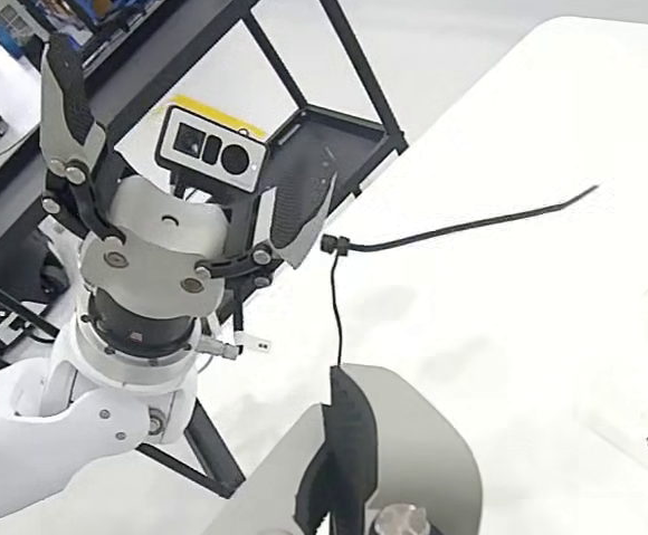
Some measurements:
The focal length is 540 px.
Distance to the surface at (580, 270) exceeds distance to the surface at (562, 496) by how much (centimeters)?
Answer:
10.4 centimeters
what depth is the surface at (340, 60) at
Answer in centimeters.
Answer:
224.0 centimeters
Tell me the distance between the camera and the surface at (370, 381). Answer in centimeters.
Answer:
10.8 centimeters
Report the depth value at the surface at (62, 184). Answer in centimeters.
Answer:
26.4 centimeters
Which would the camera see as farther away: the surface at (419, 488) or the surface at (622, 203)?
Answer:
The surface at (622, 203)
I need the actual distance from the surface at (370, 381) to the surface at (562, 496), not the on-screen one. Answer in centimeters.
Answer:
28.4 centimeters
